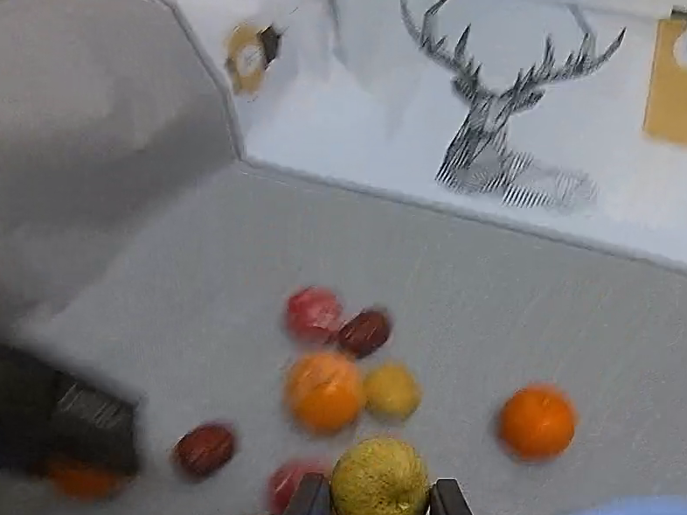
Width-wise, the orange at <326, 399> comes in at 0.038 meters.
Along the camera's viewing axis, the small yellow fruit at <379, 485> is 0.141 meters out.
From the camera's viewpoint, the closer of the deer at <482, 165> and the orange at <326, 399> is the orange.
